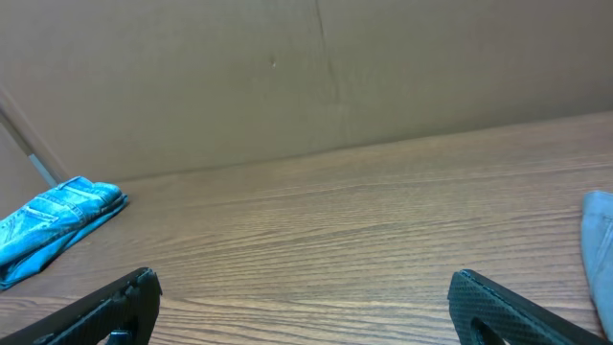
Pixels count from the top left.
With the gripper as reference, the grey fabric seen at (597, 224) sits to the right.
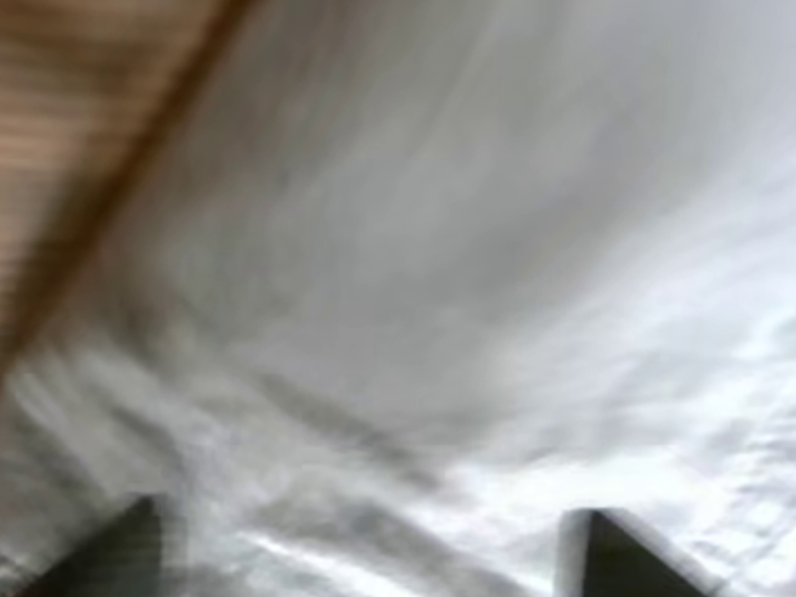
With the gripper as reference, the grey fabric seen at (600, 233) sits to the right.
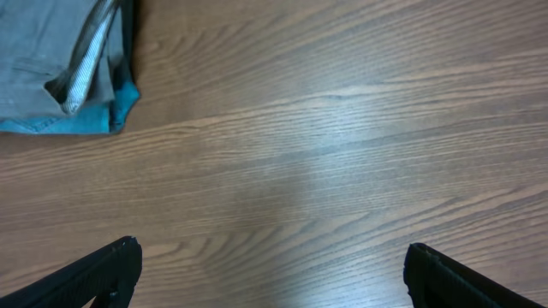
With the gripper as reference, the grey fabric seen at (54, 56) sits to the left.
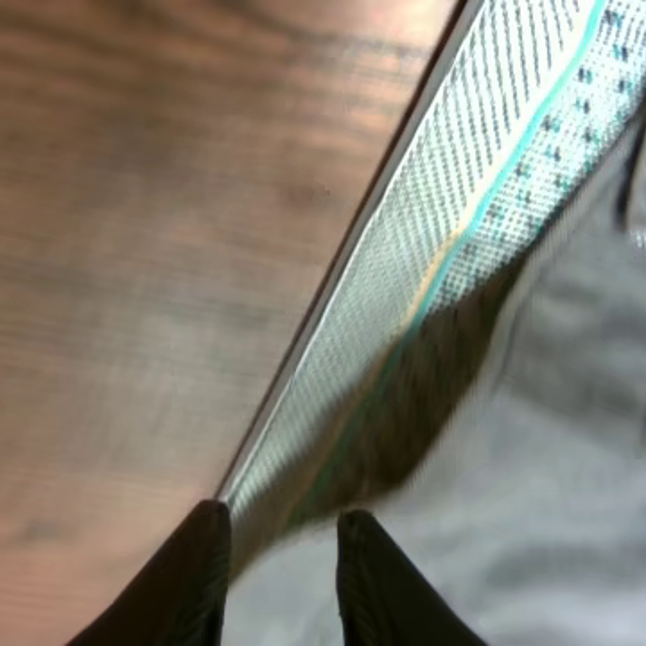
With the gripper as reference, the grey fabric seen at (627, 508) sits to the right.
